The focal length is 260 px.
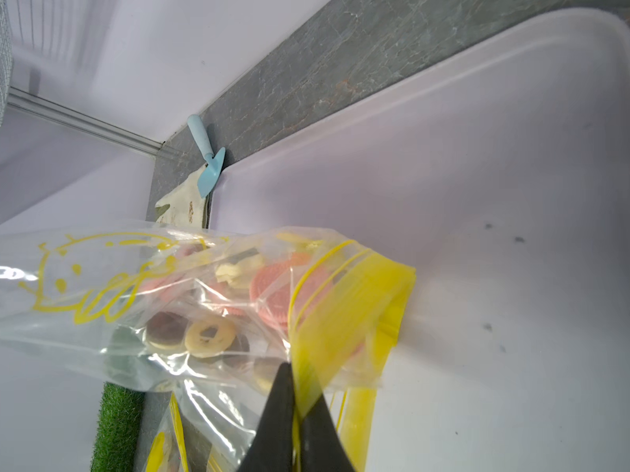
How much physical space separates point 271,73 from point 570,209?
33.2 cm

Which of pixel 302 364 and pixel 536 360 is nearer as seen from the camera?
pixel 302 364

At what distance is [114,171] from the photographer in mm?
641

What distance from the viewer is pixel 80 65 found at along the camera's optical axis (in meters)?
0.433

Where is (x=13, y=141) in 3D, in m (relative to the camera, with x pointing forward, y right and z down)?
(0.513, -0.658, -0.192)

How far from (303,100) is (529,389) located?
0.925 feet

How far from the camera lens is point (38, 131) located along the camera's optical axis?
0.541 meters

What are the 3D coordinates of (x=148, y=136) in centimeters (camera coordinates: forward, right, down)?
(66.1, -44.4, -24.7)

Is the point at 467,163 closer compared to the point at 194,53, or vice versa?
the point at 467,163

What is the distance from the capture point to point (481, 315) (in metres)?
0.152

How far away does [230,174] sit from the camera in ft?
1.143

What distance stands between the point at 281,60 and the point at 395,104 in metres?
0.199

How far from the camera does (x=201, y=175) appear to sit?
1.360 ft

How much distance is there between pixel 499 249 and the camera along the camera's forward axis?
0.496 ft

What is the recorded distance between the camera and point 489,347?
148mm

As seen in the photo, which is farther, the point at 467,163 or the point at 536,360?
the point at 467,163

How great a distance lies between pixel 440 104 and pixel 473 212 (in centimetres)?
7.3
